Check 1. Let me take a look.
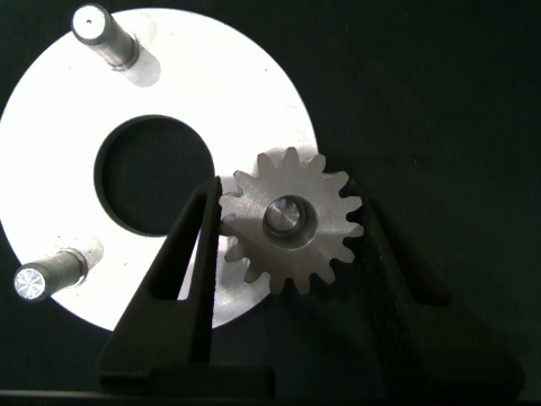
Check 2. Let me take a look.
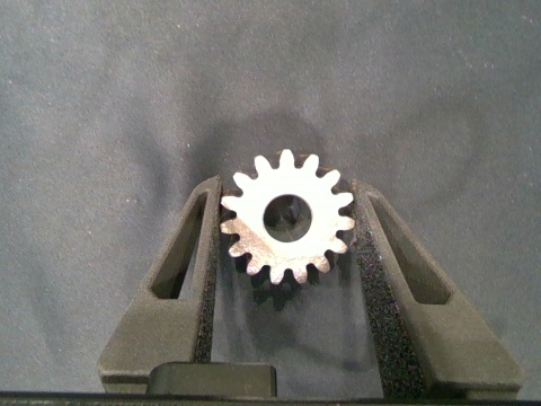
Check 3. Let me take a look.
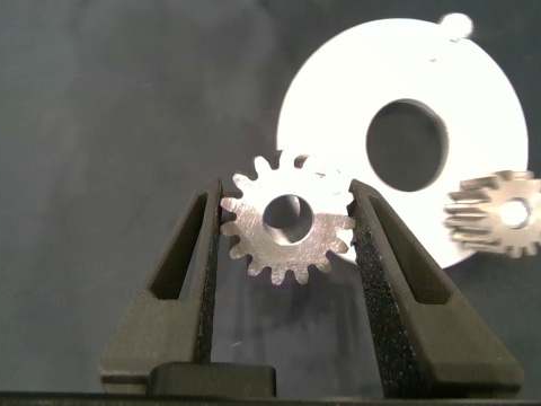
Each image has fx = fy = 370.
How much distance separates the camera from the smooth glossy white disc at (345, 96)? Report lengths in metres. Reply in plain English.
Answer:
Relative to the camera, the smooth glossy white disc at (345, 96) sits at a depth of 0.198 meters.
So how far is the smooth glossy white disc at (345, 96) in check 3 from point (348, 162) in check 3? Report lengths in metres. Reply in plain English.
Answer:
The segment joining the smooth glossy white disc at (345, 96) in check 3 and point (348, 162) in check 3 has a length of 0.036 meters.
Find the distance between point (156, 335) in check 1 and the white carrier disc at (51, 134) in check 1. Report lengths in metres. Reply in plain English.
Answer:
The white carrier disc at (51, 134) in check 1 lies at a distance from point (156, 335) in check 1 of about 0.118 meters.
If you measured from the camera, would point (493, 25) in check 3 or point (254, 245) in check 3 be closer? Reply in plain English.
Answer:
Looking at point (493, 25) in check 3 and point (254, 245) in check 3, what sits nearer the lens is point (254, 245) in check 3.
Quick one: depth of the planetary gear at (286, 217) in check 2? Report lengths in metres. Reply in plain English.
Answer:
The camera's distance to the planetary gear at (286, 217) in check 2 comes out to 0.130 meters.
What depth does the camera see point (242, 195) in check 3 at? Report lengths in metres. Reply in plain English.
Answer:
Seen from the camera, point (242, 195) in check 3 lies at a depth of 0.110 meters.
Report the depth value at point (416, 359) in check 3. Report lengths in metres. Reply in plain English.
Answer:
The camera depth at point (416, 359) in check 3 is 0.070 meters.
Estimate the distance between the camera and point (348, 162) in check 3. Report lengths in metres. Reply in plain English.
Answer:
Point (348, 162) in check 3 appears at a camera distance of 0.197 meters.
